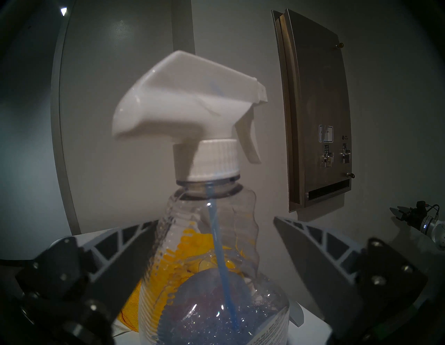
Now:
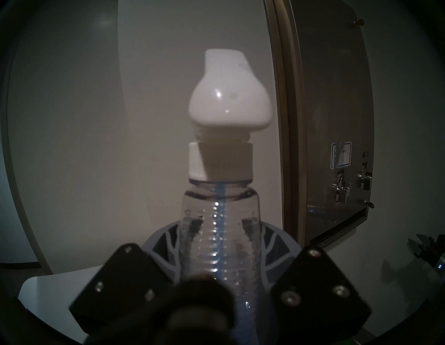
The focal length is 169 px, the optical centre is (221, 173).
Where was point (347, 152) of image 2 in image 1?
[330, 132]
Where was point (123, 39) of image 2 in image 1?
[198, 49]
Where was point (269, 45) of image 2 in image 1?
[279, 62]
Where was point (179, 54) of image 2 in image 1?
[229, 63]
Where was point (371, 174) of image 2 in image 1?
[350, 151]
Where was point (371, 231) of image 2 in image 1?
[358, 210]
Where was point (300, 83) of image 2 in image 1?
[298, 85]
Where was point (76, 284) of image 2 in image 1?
hidden
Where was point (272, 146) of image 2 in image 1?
[281, 125]
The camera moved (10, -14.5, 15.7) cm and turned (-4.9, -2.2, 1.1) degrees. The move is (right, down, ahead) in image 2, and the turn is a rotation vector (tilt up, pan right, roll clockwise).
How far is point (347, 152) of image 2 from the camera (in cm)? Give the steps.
In image 1: (330, 132)
Lens distortion: too large to triangulate
Estimated depth ~ 37.5 cm
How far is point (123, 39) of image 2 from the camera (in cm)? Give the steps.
In image 1: (198, 49)
Lens distortion: too large to triangulate
Estimated depth ~ 21.7 cm
